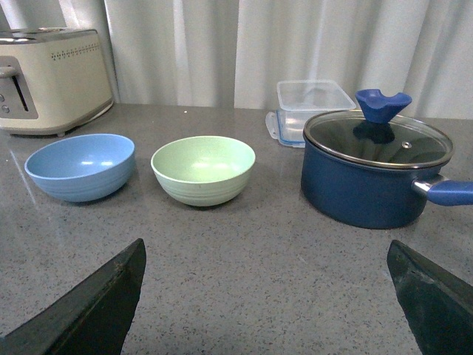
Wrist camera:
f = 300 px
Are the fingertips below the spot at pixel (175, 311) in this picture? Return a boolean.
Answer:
False
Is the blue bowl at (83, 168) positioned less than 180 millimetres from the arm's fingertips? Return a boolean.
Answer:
False
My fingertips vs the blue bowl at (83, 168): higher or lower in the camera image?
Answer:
Lower
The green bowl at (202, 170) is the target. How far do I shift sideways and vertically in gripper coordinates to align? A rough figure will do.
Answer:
Left: 6 centimetres, then down: 13 centimetres
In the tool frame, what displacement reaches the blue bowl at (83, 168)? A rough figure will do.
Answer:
Left: 24 centimetres, then down: 13 centimetres, then forward: 31 centimetres
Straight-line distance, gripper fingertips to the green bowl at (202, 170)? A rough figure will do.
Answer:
34 centimetres
